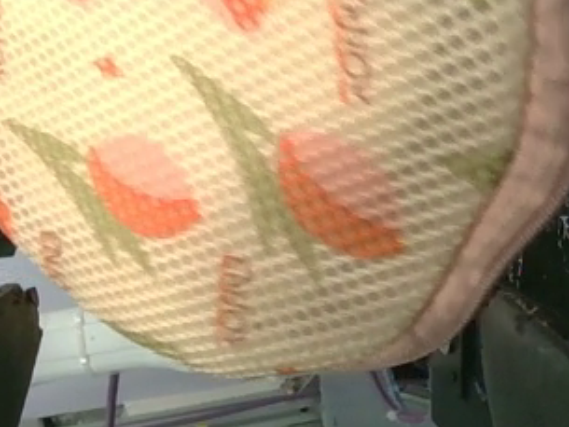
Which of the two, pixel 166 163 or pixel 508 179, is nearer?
pixel 508 179

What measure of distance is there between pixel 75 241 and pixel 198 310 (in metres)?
0.035

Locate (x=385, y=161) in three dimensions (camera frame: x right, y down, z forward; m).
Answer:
(0.018, -0.009, 0.142)

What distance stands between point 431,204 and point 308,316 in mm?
37

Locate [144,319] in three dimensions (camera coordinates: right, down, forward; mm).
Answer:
(-31, 24, 181)

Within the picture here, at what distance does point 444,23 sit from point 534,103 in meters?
0.020

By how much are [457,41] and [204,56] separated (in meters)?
0.049

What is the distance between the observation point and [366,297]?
159mm

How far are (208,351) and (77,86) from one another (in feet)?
0.208

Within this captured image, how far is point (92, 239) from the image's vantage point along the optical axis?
0.596 ft

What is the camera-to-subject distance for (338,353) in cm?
16.9

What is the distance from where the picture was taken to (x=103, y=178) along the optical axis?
0.573ft

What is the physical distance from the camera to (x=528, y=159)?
0.137 metres

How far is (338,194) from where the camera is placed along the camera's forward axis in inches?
5.86

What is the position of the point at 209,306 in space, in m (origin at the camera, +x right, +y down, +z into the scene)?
(-0.016, 0.020, 0.172)

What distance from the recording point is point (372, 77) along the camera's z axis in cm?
13.7

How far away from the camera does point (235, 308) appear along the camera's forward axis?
0.170m

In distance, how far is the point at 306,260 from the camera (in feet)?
0.520

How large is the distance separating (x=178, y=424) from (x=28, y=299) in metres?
0.766
